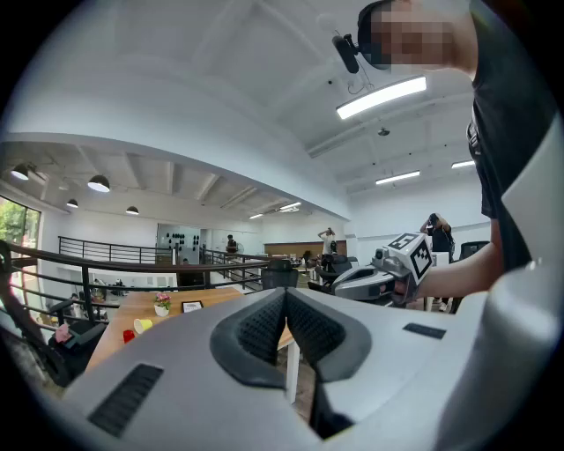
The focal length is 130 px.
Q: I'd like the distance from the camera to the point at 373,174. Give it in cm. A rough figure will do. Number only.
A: 327
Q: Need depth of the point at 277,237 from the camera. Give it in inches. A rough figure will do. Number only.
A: 228
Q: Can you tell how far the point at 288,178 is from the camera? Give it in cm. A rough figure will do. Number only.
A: 230
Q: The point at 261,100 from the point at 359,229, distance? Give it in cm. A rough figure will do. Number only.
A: 455
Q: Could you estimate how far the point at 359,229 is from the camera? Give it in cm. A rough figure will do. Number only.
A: 425
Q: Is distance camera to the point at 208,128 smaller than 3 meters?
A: Yes.
